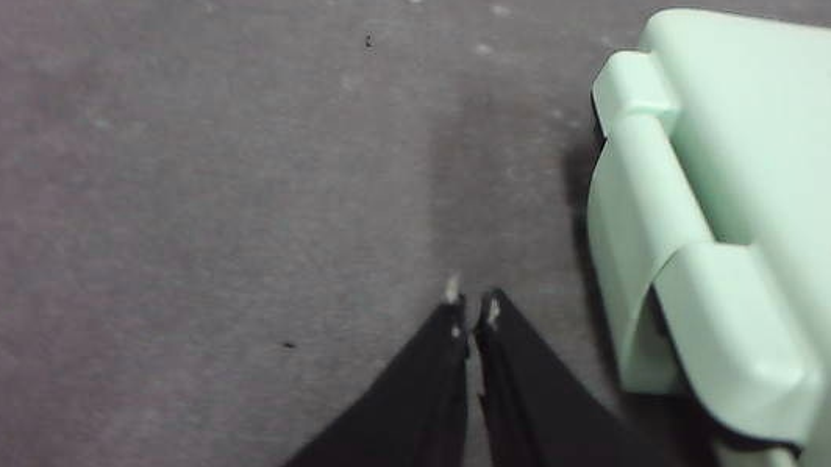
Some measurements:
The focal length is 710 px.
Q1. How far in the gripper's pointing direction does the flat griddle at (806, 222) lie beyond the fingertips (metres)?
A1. 0.085 m from the fingertips.

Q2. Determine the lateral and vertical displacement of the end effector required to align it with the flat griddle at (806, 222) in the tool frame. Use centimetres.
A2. You'd move 9.7 cm to the right and 2.5 cm down.

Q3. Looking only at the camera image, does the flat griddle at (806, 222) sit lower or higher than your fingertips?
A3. The flat griddle at (806, 222) is higher in the camera image.

